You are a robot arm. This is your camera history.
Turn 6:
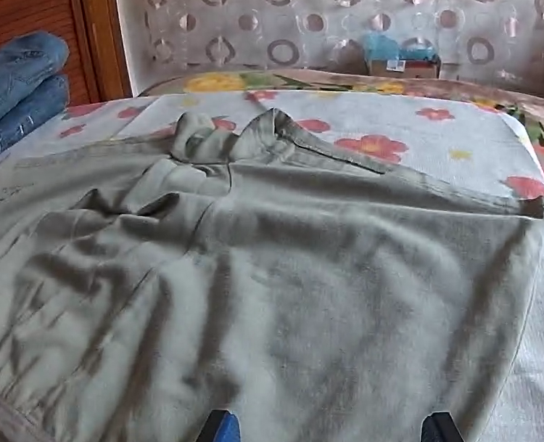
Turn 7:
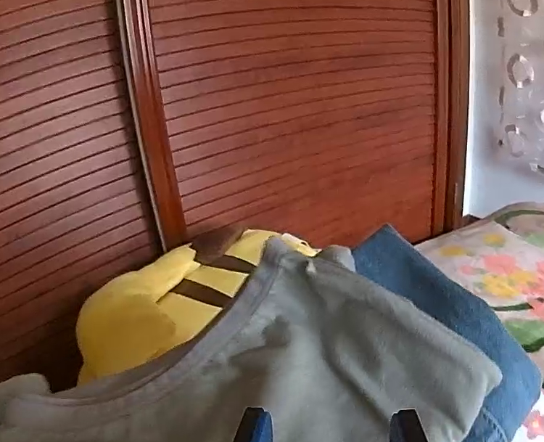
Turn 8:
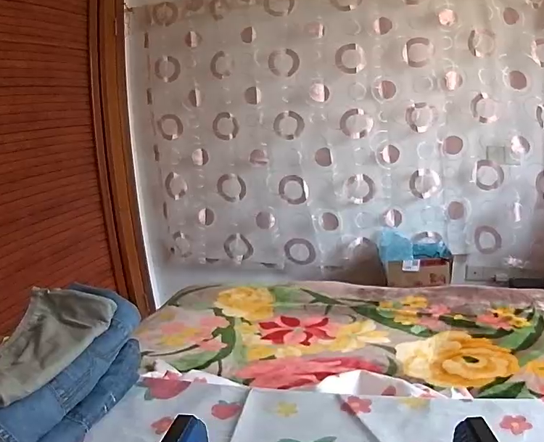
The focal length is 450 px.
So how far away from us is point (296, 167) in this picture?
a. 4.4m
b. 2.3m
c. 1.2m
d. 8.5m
b

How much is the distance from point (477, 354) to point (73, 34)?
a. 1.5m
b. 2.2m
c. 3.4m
a

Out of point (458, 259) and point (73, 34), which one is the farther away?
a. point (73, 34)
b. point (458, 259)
b

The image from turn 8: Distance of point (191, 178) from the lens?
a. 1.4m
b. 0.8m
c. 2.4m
c

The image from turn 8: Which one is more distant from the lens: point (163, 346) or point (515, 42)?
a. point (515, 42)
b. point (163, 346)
a

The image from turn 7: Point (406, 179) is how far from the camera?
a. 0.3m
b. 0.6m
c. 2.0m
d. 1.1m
d

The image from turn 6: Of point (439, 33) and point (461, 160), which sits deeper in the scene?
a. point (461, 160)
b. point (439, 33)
b

